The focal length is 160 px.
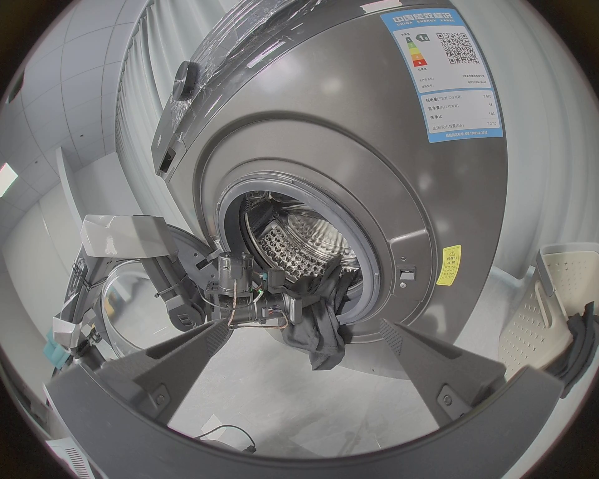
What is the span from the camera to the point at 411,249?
15.2 centimetres

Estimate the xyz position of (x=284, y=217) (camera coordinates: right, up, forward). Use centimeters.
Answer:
(-6.1, 8.7, 63.7)

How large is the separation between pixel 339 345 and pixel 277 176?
0.339 metres

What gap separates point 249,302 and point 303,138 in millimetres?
241

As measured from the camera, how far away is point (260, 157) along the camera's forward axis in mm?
184

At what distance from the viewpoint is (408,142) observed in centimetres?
9.8

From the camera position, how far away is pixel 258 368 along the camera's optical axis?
1.815ft

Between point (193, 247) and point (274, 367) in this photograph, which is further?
point (274, 367)

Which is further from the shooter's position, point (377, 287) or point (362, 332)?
point (362, 332)

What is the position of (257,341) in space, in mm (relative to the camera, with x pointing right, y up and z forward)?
(-201, -486, 679)

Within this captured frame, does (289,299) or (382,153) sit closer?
(382,153)

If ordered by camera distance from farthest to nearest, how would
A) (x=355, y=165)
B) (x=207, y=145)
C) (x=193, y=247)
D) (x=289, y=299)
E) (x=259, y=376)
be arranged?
(x=259, y=376) > (x=193, y=247) > (x=289, y=299) > (x=207, y=145) > (x=355, y=165)

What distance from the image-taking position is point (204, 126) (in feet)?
0.574

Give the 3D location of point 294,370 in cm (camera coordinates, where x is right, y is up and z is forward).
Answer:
(-2.0, -49.8, 50.6)

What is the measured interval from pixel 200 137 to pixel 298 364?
0.729m

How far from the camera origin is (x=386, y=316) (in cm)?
22.7

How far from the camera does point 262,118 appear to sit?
144mm

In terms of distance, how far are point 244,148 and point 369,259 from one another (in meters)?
0.208

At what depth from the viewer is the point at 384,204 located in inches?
5.65

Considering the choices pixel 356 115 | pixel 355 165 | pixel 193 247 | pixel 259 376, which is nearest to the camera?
pixel 356 115

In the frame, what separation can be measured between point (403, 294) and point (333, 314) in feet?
0.504

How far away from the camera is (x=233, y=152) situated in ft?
0.641

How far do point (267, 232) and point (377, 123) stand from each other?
1.738 ft
